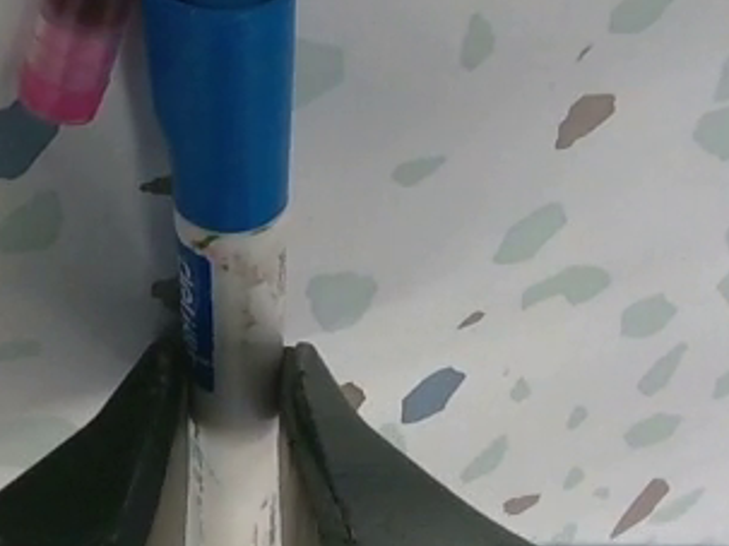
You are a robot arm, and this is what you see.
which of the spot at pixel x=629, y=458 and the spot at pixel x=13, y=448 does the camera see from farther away The spot at pixel x=629, y=458
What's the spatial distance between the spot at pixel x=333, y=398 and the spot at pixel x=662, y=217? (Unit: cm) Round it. 9 centimeters
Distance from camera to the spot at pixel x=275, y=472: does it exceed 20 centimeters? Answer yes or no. No
